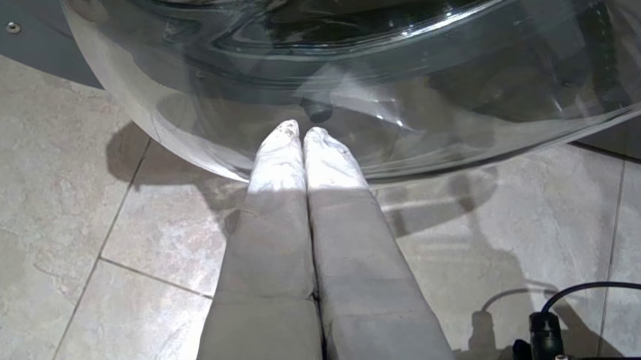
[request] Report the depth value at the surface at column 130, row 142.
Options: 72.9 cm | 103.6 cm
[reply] 72.9 cm
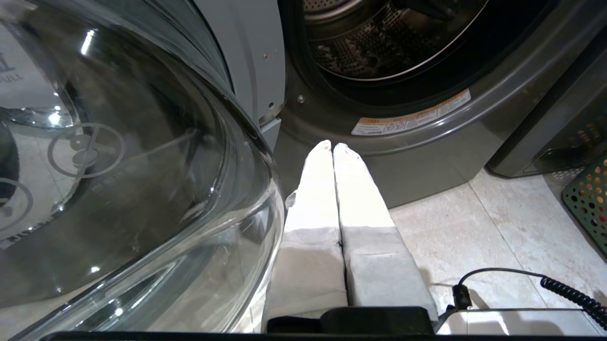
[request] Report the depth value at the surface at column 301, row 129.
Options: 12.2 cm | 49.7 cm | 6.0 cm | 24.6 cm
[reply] 49.7 cm
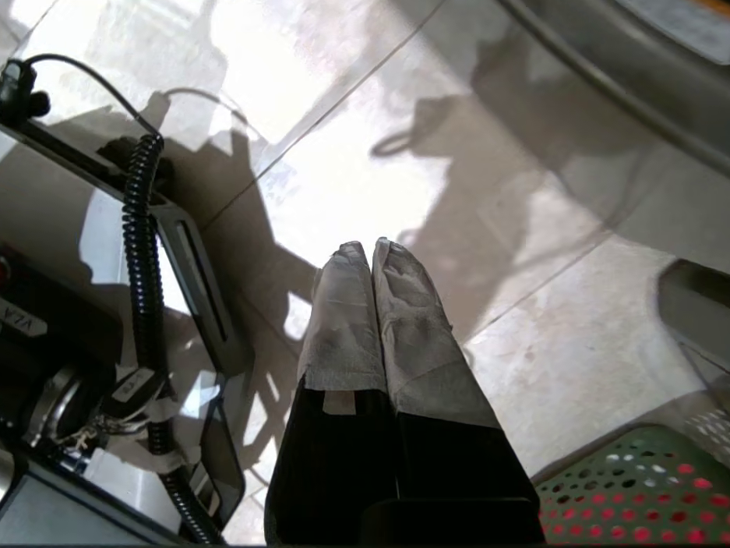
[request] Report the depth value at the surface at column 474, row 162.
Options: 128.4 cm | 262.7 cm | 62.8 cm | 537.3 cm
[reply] 62.8 cm
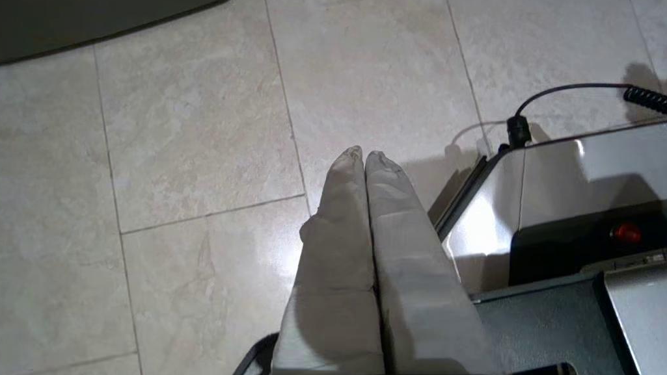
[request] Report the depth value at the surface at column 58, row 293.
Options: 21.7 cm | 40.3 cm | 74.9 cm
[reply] 74.9 cm
